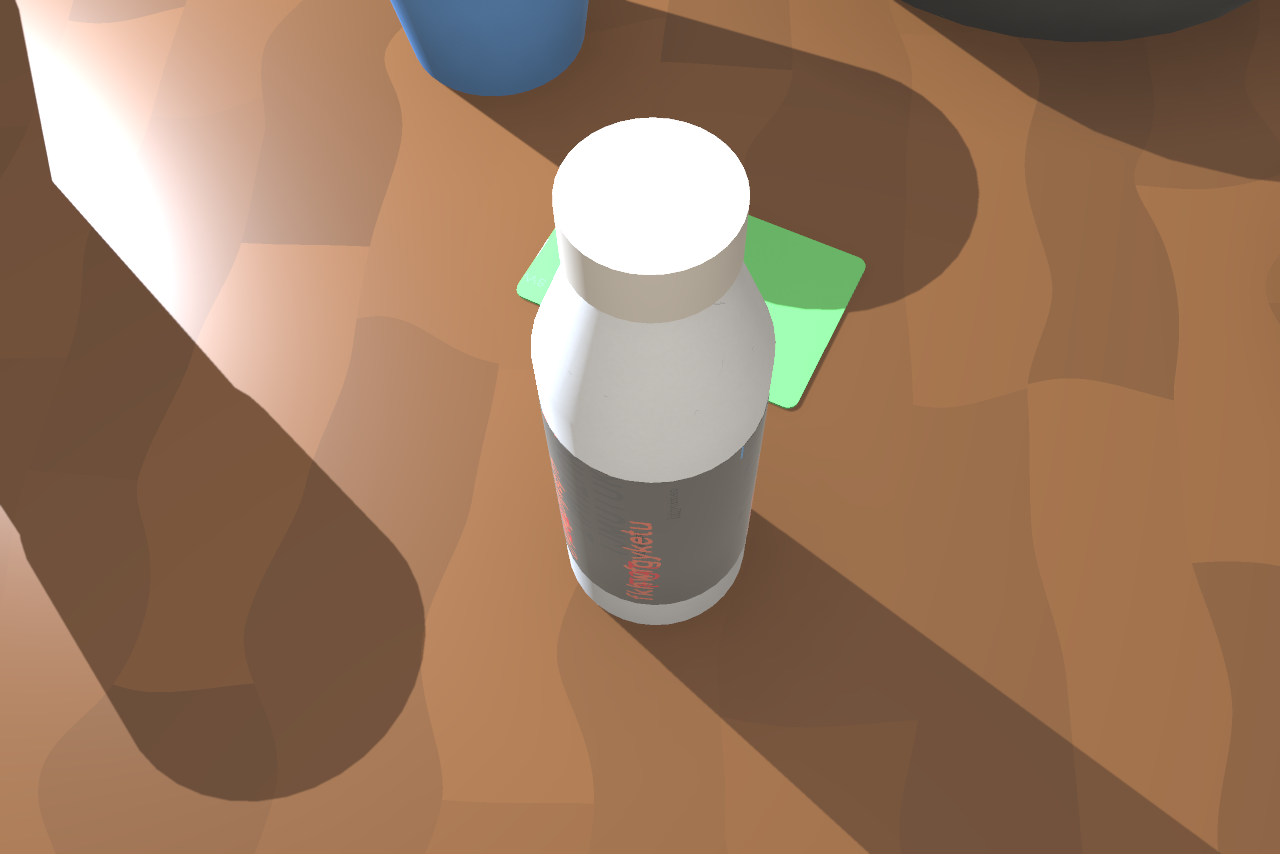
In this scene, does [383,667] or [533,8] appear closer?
[383,667]

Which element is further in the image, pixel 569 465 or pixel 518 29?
pixel 518 29

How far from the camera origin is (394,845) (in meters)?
0.270

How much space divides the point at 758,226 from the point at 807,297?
1.09 inches

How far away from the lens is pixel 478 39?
13.69 inches

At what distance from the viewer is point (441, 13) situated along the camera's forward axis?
13.34 inches

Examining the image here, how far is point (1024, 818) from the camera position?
27.1cm

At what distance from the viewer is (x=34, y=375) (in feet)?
1.081

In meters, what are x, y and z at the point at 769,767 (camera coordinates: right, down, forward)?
(0.030, 0.079, 0.277)

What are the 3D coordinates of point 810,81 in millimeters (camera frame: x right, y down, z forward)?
(53, -108, 374)

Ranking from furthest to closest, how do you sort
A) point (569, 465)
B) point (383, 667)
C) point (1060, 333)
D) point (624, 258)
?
point (1060, 333)
point (383, 667)
point (569, 465)
point (624, 258)

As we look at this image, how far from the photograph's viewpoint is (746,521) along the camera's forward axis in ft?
0.887

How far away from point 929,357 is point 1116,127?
104 mm

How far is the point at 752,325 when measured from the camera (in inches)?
8.06

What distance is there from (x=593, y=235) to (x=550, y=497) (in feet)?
0.461

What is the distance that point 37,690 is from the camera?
0.946ft

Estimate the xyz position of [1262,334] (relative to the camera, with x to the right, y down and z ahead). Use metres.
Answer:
(0.170, -0.025, 0.329)

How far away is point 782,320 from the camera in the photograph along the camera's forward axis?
33.3cm

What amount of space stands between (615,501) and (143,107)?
23.7 cm

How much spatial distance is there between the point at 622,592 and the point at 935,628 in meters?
0.078

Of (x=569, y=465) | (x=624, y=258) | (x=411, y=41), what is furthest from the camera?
(x=411, y=41)

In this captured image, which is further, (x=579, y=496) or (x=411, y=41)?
(x=411, y=41)

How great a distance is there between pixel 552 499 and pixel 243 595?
3.16 inches
